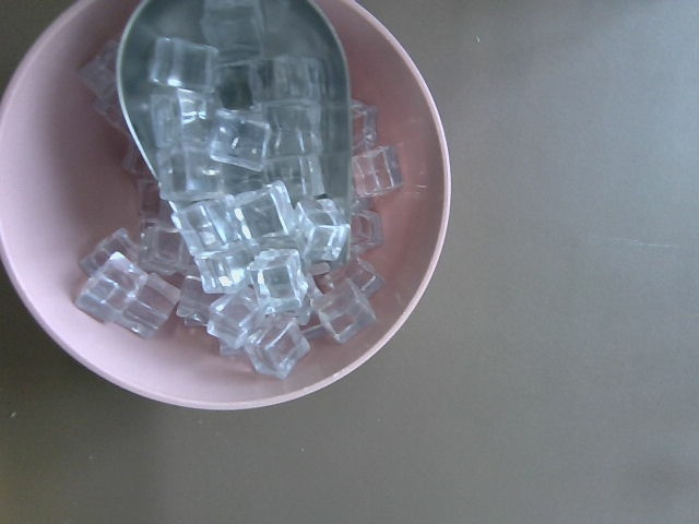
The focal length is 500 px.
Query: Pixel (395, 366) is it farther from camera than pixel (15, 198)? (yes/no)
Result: Yes.
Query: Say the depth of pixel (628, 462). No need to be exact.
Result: The camera is 15 inches from pixel (628, 462).
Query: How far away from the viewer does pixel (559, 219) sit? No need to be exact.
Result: Looks like 14 inches.
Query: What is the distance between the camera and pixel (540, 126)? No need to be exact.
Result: Close to 14 inches.
